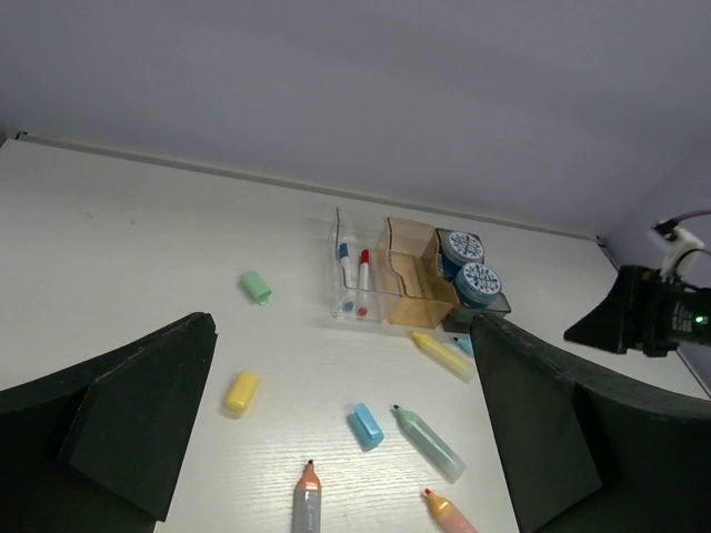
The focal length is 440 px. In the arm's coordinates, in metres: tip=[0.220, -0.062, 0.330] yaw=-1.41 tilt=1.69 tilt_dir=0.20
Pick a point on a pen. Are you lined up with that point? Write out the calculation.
Pen: at (307, 494)
Where the gripper would land, going straight down: below the picture
Error right in the picture ≈ 0.058 m
Error up in the picture ≈ 0.051 m
Picture right, in the arm's axes = (cos(yaw), sin(yaw)) = (cos(-1.41), sin(-1.41)) = (0.160, -0.987)
Picture up, in the arm's axes = (-sin(yaw), cos(yaw)) = (0.987, 0.160)
Move = error right × picture right + error up × picture up = 0.058 × (0.160, -0.987) + 0.051 × (0.987, 0.160) = (0.060, -0.049) m
Goal = tip + move = (0.220, -0.062) + (0.060, -0.049) = (0.280, -0.111) m
Length of the move = √(0.060² + (-0.049)²) = 0.077 m
Lined up (within 0.02 m)? 0.077 ≥ 0.02, so no
